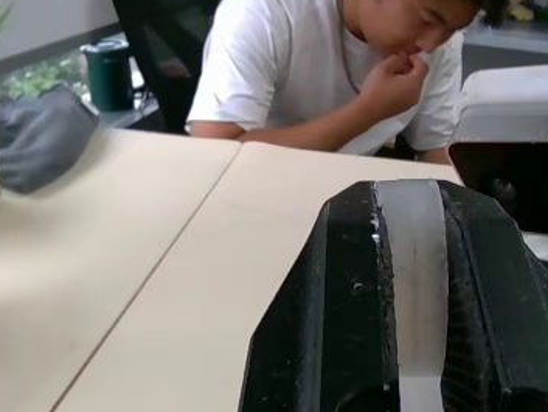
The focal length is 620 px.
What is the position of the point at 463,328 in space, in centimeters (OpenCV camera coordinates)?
(2.2, 1.4, 7.0)

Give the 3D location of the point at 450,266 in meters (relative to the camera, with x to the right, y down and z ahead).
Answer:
(0.023, 0.008, 0.078)

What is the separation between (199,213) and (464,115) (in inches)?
16.57

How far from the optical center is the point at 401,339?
0.270 ft

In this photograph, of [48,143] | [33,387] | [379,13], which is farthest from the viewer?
[379,13]

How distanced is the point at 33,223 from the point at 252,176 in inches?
8.27

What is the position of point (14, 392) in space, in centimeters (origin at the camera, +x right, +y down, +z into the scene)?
(-15.2, 11.0, 38.8)

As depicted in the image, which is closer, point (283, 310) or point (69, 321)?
point (283, 310)

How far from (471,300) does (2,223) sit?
539 mm

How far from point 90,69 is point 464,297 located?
1542 mm

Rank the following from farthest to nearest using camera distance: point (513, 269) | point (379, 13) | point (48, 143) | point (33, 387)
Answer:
point (379, 13)
point (48, 143)
point (33, 387)
point (513, 269)

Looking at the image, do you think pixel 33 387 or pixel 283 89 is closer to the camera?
pixel 33 387

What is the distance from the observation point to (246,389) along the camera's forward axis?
0.065 m

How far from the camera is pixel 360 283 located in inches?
2.80

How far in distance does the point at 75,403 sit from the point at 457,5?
0.690m

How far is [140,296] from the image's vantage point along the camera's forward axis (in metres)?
0.470

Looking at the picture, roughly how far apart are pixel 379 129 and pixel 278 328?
3.153 ft

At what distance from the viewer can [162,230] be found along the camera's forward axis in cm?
54.5

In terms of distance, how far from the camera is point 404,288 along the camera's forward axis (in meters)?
0.081

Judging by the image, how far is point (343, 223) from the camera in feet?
0.272

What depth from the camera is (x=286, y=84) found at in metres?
0.931

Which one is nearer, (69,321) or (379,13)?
(69,321)

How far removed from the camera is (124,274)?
491 mm
